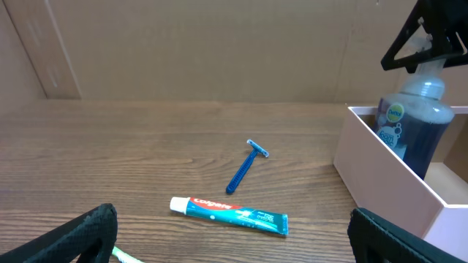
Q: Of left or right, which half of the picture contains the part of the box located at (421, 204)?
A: right
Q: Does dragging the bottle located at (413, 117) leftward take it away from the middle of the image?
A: no
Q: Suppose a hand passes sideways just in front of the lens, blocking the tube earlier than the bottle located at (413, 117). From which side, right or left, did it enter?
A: left
